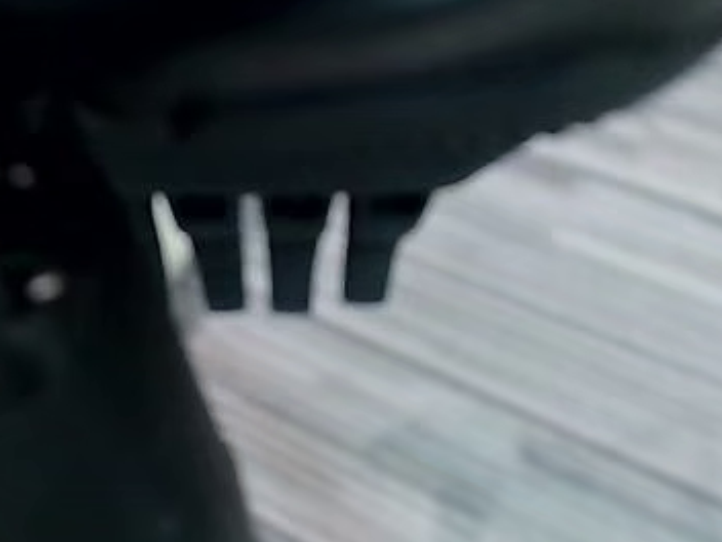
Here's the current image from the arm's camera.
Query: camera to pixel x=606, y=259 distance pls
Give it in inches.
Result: That's 28.3 in.
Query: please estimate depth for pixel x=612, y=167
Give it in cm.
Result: The depth is 77.2 cm.
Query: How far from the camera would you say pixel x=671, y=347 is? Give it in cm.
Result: Its depth is about 66.8 cm.
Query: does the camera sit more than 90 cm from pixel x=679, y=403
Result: no
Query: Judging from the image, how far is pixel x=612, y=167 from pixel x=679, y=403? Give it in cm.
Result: I'd say 28.3 cm.
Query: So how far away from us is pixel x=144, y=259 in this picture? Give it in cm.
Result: Pixel x=144, y=259 sits about 7.3 cm away.
